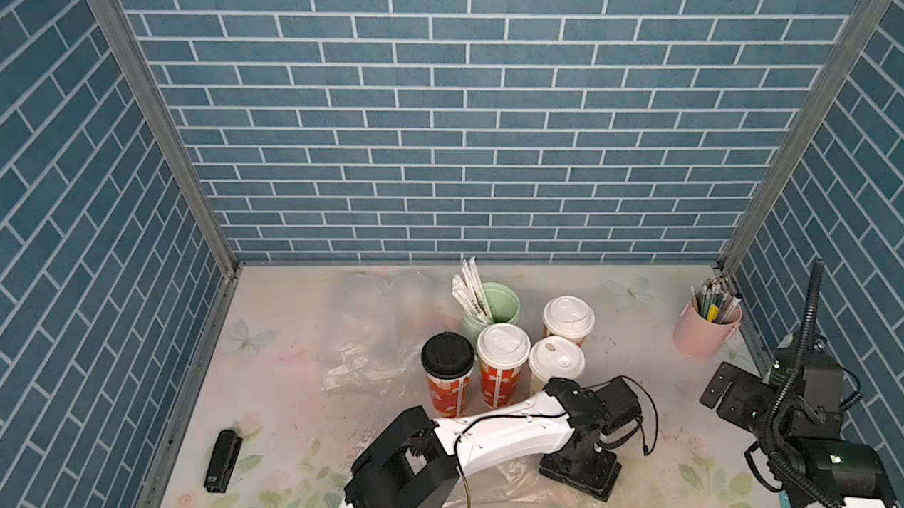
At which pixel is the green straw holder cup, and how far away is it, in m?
(503, 300), 1.005 m
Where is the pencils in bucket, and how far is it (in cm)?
(719, 301), 96.5 cm
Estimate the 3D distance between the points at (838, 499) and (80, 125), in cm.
106.0
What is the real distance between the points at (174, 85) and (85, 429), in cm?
60.1
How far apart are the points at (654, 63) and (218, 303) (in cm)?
103.6
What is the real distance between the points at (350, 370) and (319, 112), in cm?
48.7
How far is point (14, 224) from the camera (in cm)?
65.7
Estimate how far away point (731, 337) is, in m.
1.011
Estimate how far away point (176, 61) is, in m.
0.902
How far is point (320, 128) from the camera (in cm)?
100.1
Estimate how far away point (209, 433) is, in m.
0.963
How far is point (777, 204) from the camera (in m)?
1.103
